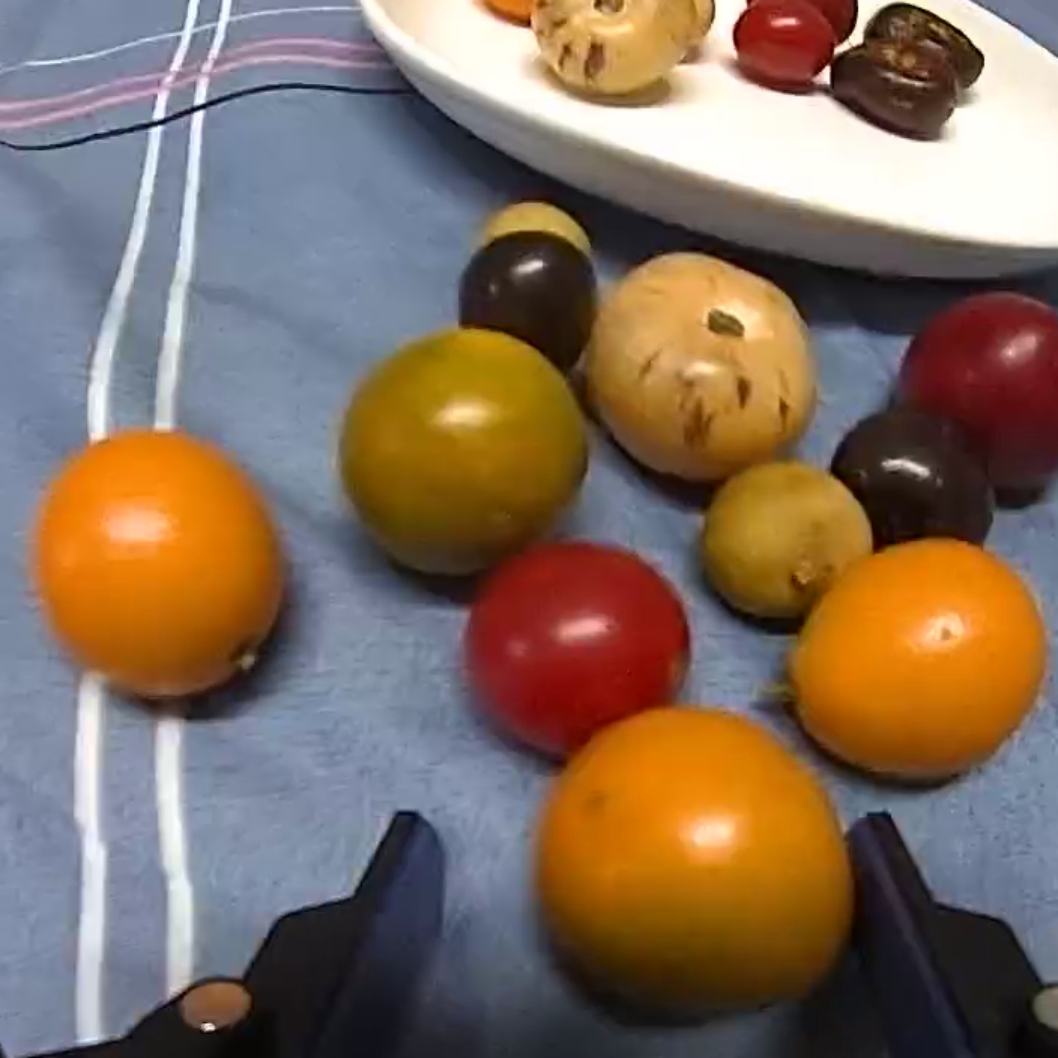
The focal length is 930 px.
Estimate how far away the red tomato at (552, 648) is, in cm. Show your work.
Real size ≈ 3.0 cm
Endpoints: (474, 689), (671, 588)
Apparent size = sqrt((671 - 474)^2 + (689 - 588)^2) = 221 px
Depth = focal length * real size / apparent size = 930 * 3.0 / 221 = 12.6 cm
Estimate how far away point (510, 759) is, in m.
0.133
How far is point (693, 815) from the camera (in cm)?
10.0
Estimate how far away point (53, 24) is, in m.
0.248
